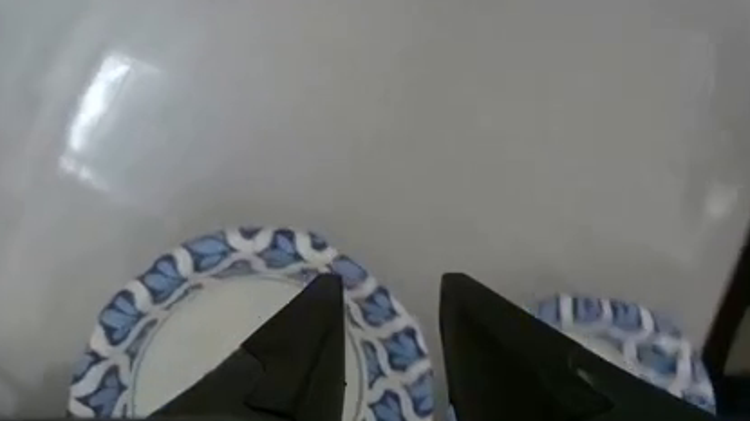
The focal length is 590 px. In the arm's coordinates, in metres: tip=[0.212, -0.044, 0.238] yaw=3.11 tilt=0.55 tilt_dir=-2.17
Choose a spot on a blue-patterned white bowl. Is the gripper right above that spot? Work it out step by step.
Blue-patterned white bowl: at (250, 252)
Where the gripper would land: (233, 277)
Offset right in the picture ≈ 0.007 m
Offset up in the picture ≈ 0.013 m
Picture right, in the arm's axes = (cos(yaw), sin(yaw)) = (cos(3.11), sin(3.11)) = (-1.000, 0.032)
Picture up, in the arm's axes = (-sin(yaw), cos(yaw)) = (-0.032, -1.000)
Move = offset right × picture right + offset up × picture up = 0.007 × (-1.000, 0.032) + 0.013 × (-0.032, -1.000) = (-0.007, -0.013) m
Target = tip + move = (0.212, -0.044) + (-0.007, -0.013) = (0.205, -0.057) m
Distance to move = √((-0.007)² + (-0.013)²) = 0.015 m
Lined up (within 0.02 m)? 0.015 < 0.02, so yes
